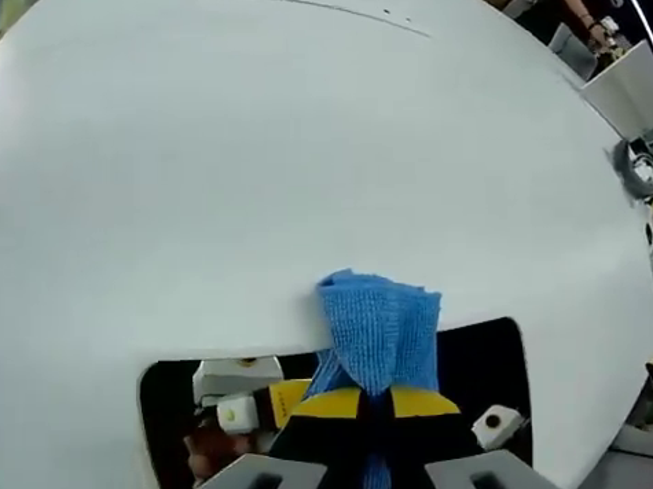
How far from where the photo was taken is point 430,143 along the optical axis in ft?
0.71

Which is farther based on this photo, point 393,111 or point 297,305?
point 393,111

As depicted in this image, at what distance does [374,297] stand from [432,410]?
0.175 feet

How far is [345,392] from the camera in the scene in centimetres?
10.5

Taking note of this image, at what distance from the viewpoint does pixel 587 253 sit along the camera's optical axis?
248 mm

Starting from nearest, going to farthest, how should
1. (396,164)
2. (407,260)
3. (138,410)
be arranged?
1. (138,410)
2. (407,260)
3. (396,164)

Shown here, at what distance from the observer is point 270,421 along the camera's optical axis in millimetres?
107

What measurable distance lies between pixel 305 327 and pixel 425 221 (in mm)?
104

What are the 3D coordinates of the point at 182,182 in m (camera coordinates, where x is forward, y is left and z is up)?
(0.151, 0.084, 0.037)

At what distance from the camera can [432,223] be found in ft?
0.61

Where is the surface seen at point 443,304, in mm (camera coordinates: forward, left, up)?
(165, -71, -36)

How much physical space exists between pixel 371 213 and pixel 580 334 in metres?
0.25

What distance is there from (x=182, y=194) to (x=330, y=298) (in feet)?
0.33

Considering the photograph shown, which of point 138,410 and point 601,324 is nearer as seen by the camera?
point 138,410

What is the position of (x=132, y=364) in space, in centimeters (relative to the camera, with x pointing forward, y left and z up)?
(10.9, 9.6, -5.4)

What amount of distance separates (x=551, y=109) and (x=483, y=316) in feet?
1.61

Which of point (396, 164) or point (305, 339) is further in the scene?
point (396, 164)

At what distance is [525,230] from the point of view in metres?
0.22

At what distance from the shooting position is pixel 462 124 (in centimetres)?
24.3

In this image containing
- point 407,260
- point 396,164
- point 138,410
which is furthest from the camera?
point 396,164

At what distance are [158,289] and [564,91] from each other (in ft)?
3.03

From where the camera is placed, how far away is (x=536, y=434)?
148 millimetres

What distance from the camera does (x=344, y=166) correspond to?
0.18m
